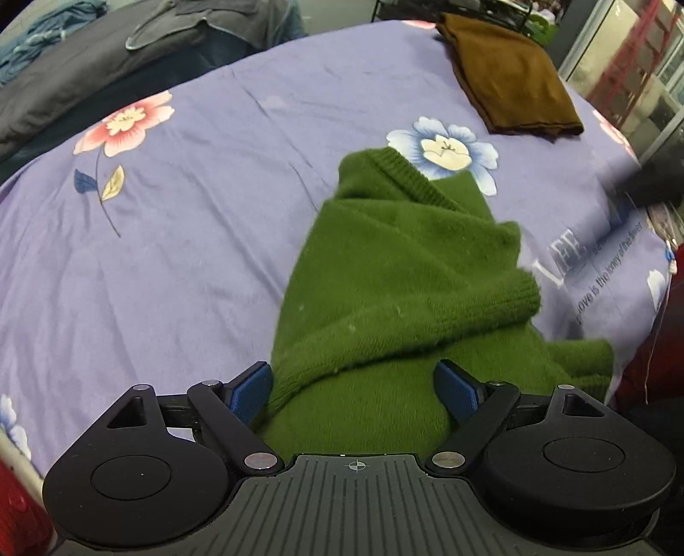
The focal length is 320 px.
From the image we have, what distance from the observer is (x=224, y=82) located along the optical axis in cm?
35.9

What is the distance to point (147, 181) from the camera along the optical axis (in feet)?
0.891

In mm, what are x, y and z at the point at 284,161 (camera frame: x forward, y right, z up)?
(303, -69, 134)

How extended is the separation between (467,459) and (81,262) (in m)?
0.335

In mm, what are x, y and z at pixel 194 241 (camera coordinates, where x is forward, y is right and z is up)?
(251, -137, 44)

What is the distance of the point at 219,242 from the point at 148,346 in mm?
105

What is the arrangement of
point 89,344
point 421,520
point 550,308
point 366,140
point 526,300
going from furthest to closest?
point 366,140
point 550,308
point 89,344
point 526,300
point 421,520

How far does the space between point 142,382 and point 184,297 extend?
0.248 ft

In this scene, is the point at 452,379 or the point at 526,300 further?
the point at 526,300

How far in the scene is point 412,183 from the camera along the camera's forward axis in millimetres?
215

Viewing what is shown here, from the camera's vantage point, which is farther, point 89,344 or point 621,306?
point 621,306

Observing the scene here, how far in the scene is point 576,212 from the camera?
32.0cm

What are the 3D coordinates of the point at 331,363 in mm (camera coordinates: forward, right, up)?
(144, -9, -32)

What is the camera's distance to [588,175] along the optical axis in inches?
13.63

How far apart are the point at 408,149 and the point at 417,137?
2.6 cm

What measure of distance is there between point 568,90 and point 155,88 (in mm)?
887

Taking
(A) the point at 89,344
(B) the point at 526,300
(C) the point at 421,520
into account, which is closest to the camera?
(C) the point at 421,520

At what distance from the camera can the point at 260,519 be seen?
0.044m

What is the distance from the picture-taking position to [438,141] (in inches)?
13.43

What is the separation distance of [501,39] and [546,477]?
0.618 metres

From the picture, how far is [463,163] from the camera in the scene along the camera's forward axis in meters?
0.332

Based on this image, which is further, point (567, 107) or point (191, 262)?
point (567, 107)

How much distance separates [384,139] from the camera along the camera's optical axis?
332 millimetres
